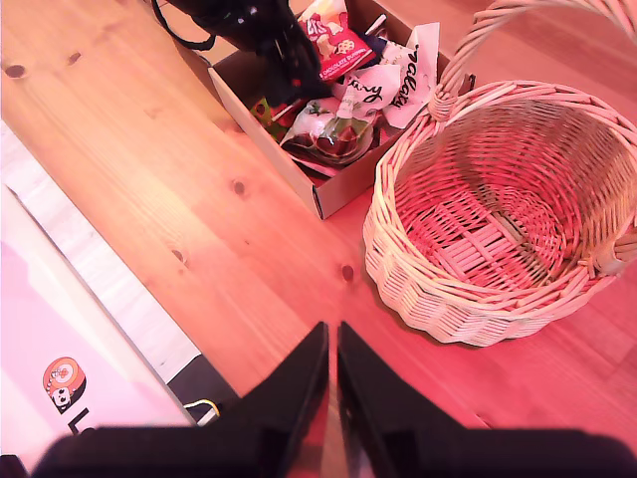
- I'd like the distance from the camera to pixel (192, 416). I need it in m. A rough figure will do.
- 0.40 metres
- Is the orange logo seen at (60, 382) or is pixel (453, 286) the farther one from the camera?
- The orange logo seen at (60, 382)
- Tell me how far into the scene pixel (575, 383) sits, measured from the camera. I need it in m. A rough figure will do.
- 0.38 metres
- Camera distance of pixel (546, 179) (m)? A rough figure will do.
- 0.43 metres
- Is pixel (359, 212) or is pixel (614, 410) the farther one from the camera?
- Pixel (359, 212)
